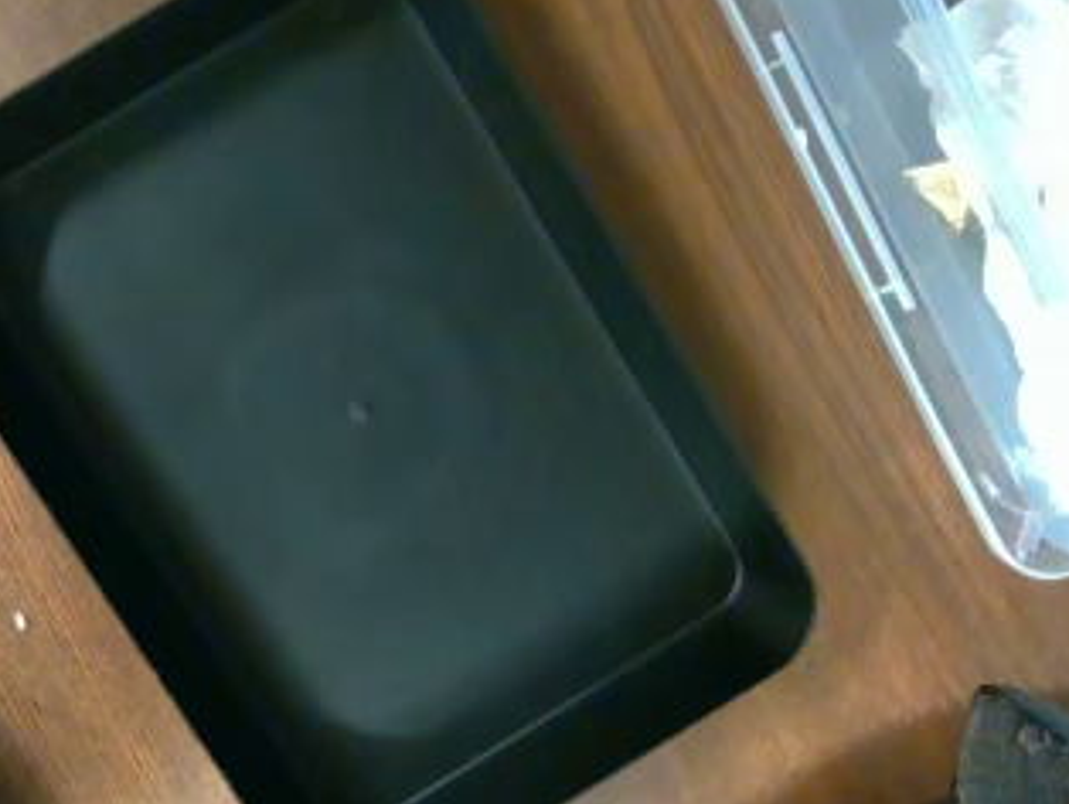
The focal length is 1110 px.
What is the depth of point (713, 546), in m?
0.380
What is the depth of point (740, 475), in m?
0.365
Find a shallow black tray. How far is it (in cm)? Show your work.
Position in the image: (250, 253)
Edges: (120, 34), (581, 787)
Apparent size = √((581 − 120)² + (787 − 34)²) = 883 px
Actual size ≈ 28.4 cm
Depth = focal length × actual size ÷ apparent size = 1110 × 28.4 ÷ 883 = 35.7 cm
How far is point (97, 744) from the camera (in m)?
0.368
